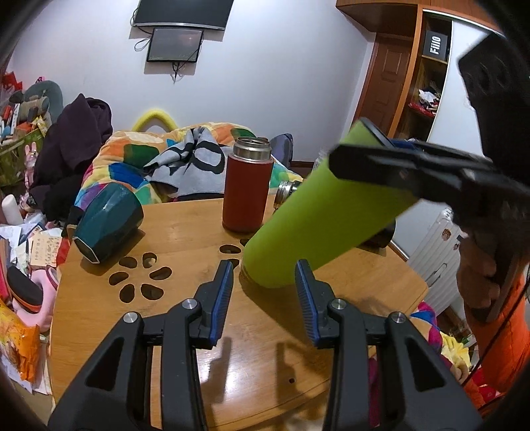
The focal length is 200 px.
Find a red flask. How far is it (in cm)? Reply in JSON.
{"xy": [249, 166], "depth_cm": 23.7}
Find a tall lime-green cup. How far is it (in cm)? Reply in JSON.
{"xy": [330, 216], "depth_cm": 12.3}
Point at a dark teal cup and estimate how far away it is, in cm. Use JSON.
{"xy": [115, 214], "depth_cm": 18.8}
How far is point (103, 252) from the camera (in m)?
0.173
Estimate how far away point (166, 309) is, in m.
0.166
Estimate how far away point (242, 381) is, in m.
0.124
